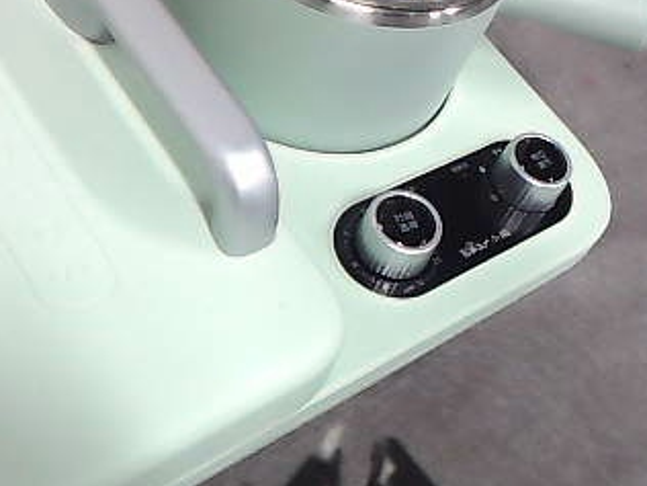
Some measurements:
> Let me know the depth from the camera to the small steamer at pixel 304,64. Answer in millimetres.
372 millimetres.
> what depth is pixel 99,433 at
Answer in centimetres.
29.3 centimetres.
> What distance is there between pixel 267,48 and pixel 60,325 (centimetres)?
13.7 centimetres.
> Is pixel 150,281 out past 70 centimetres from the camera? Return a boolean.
False
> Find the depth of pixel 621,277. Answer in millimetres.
496 millimetres.
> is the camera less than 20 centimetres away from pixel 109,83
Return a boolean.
False
